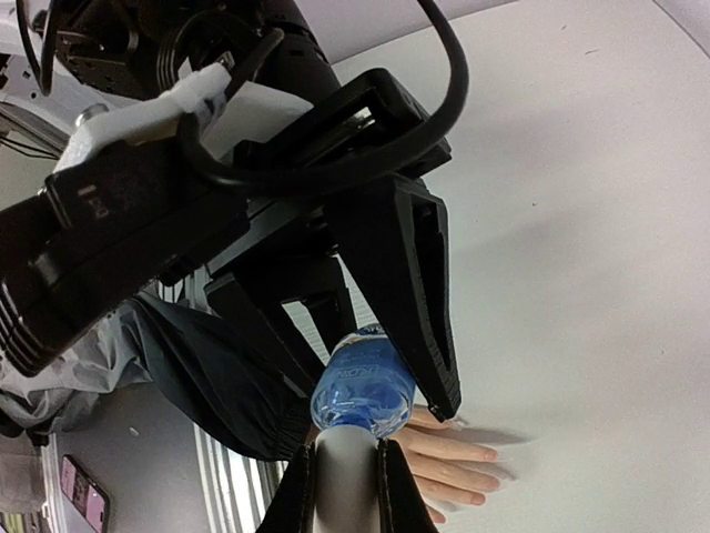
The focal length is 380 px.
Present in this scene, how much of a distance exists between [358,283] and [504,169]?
0.348 meters

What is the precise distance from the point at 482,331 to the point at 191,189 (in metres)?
0.333

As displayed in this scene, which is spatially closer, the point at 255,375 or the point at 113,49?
the point at 113,49

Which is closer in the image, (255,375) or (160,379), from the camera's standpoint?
(255,375)

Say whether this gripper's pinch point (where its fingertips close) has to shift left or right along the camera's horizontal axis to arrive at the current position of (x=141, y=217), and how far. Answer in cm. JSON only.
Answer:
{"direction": "left", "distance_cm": 3.1}

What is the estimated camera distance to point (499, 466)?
0.299m

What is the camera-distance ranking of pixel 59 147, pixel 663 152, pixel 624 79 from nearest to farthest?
pixel 663 152, pixel 624 79, pixel 59 147

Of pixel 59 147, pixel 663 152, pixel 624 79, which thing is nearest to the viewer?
pixel 663 152

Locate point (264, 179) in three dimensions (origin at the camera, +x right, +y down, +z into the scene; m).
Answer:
(-0.015, -0.016, 0.066)

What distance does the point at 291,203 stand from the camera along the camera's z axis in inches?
4.24

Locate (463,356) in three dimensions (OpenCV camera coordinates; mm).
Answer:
(111, 85, 346)

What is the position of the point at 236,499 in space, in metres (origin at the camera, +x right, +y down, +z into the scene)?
(-0.127, 0.267, 0.372)

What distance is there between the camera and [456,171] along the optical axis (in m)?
0.410

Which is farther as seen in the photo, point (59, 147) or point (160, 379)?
point (59, 147)

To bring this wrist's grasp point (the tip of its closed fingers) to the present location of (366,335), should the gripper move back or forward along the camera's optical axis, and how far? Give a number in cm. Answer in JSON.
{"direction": "forward", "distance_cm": 3.3}

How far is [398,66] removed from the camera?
1.621 feet

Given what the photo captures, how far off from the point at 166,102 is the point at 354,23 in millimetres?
548

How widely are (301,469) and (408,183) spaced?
3.38 inches

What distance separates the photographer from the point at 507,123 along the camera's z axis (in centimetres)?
40.3

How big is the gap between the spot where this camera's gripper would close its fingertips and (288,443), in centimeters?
26.0

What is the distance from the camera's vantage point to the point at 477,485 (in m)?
0.275

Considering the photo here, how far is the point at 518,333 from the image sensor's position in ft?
1.091

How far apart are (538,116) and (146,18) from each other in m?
0.420

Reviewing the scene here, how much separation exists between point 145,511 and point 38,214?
0.561 m

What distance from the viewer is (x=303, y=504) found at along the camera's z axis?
0.216ft

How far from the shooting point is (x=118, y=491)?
0.438 metres

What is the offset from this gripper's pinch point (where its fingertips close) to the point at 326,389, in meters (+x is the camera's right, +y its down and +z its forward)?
(-0.005, -0.016, 0.016)
